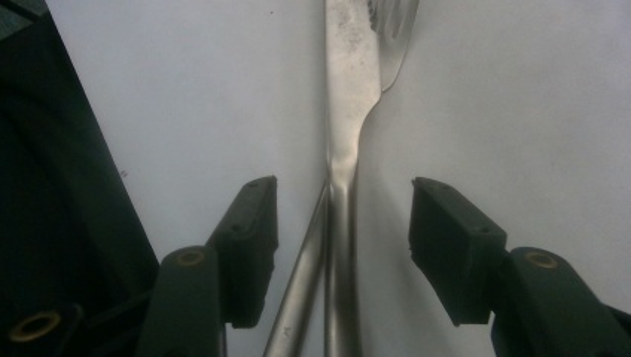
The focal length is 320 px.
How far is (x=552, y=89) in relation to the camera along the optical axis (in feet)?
0.408

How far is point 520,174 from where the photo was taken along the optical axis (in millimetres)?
122

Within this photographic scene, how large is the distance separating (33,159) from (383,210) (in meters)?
0.217

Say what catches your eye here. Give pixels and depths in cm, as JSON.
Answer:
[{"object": "fork", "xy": [395, 29], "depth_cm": 13.0}, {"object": "knife", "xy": [346, 89], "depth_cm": 11.8}]

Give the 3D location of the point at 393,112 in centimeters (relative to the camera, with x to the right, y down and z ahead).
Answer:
(3.2, -2.7, 13.0)

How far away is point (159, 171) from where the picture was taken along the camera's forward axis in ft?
0.451

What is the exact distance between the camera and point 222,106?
138 mm

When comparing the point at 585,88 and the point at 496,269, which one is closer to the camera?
the point at 496,269

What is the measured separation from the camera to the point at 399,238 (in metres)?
0.124

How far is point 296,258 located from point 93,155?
15.7cm

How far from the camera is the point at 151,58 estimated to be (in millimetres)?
144

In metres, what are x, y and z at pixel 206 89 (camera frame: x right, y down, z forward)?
(-0.047, -0.038, 0.140)

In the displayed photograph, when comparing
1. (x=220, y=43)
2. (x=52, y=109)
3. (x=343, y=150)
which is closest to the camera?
(x=343, y=150)

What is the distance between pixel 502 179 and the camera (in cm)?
12.3

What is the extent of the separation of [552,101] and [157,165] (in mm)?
162

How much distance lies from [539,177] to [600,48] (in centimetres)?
5.6

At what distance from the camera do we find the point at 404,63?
132 millimetres
